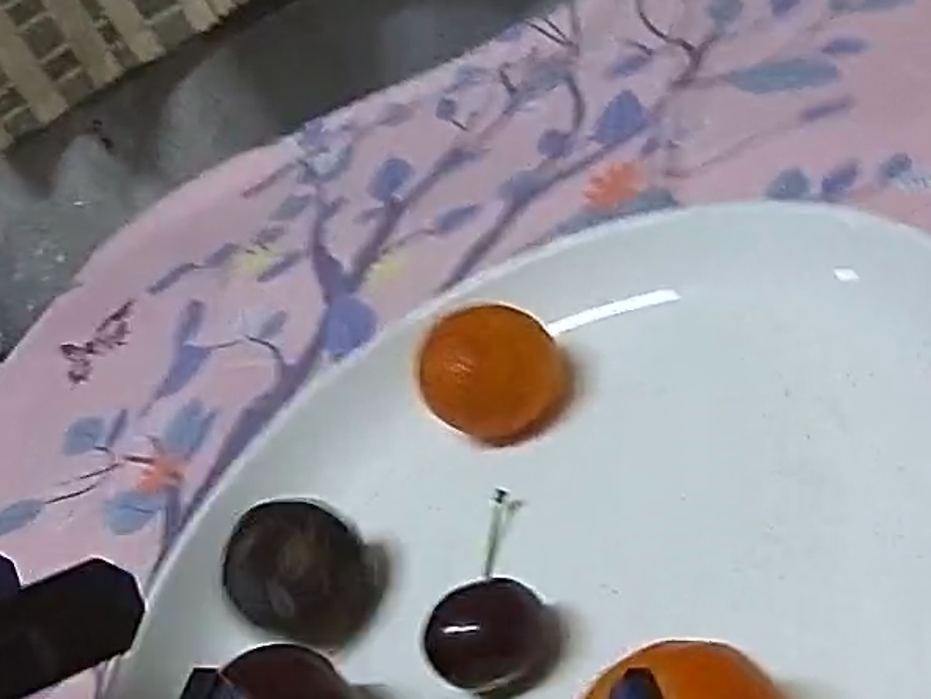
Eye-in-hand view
Operator: Which side of the image has the white oval plate at column 816, row 452 in it, right or left?
Robot: Right
Operator: Does the white oval plate at column 816, row 452 come before or after the image centre in a left-to-right scan?
Robot: After
